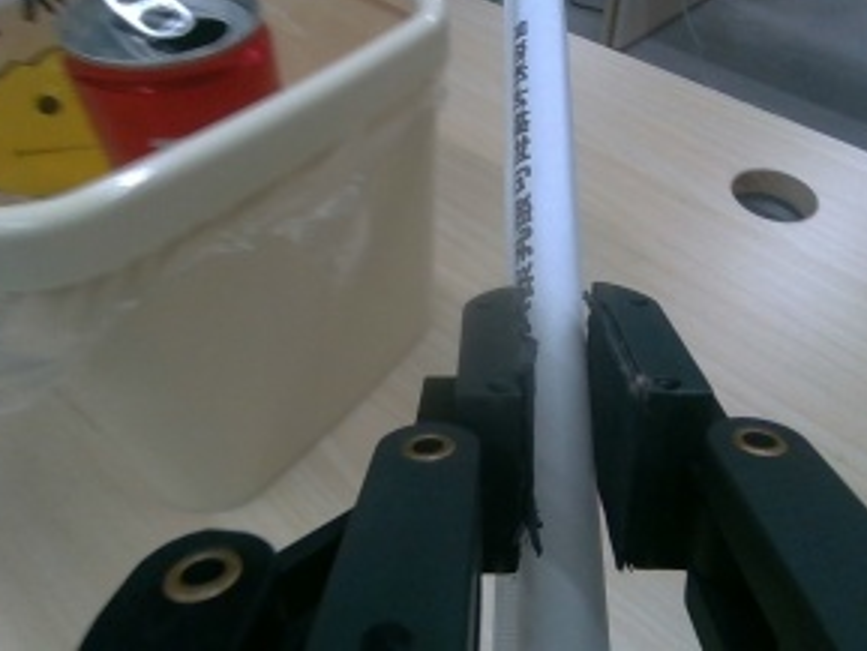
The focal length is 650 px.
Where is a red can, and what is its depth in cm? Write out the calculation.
Location: (166, 61)
Edges: (80, 92), (256, 8)
Apparent size = sqrt((256 - 80)^2 + (92 - 8)^2) = 195 px
Physical size: about 5.3 cm
Distance from the camera = focal length * physical size / apparent size = 650 * 5.3 / 195 = 17.7 cm
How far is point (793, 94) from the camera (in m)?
1.69
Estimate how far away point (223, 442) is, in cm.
21.5
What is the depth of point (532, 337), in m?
0.10
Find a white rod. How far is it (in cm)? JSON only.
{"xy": [541, 154], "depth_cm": 13.1}
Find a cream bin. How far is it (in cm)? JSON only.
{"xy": [310, 202], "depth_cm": 17.8}
